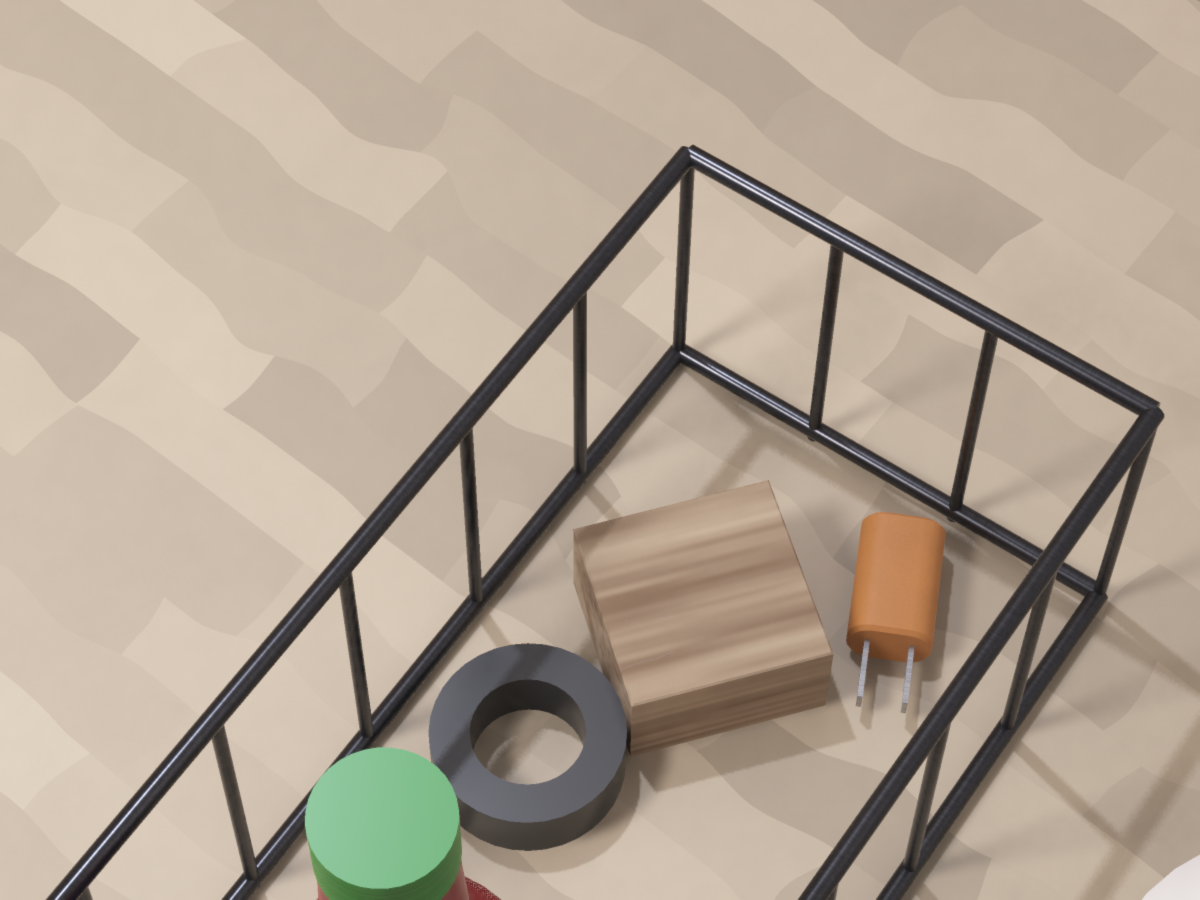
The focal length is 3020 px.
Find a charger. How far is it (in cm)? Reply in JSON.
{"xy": [895, 592], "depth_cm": 85.6}
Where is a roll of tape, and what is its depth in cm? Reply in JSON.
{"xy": [543, 690], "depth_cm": 84.5}
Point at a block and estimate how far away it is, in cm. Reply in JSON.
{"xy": [701, 617], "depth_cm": 83.5}
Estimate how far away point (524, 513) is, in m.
0.890
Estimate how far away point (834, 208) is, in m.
0.948
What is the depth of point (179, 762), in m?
0.732
